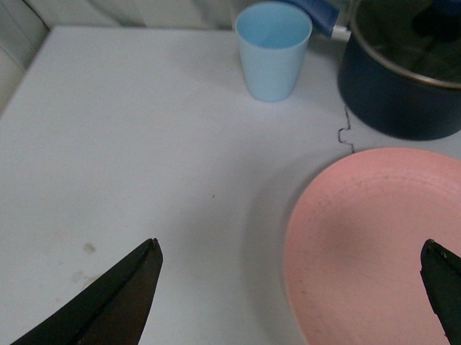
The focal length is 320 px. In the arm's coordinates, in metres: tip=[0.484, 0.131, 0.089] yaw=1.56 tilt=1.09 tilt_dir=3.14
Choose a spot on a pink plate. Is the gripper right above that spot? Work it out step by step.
Pink plate: at (399, 250)
Spot straight below the gripper: (261, 323)
Gap right in the image ≈ 0.124 m
Gap up in the image ≈ 0.060 m
Image right, in the arm's axes = (cos(yaw), sin(yaw)) = (cos(1.56), sin(1.56)) = (0.011, 1.000)
Image up, in the arm's axes = (-sin(yaw), cos(yaw)) = (-1.000, 0.011)
Move = gap right × image right + gap up × image up = 0.124 × (0.011, 1.000) + 0.060 × (-1.000, 0.011) = (-0.059, 0.125) m
Target = tip + move = (0.484, 0.131) + (-0.059, 0.125) = (0.425, 0.256) m
Distance to move = √((-0.059)² + 0.125²) = 0.138 m
Lined up (within 0.02 m)? 0.138 ≥ 0.02, so no
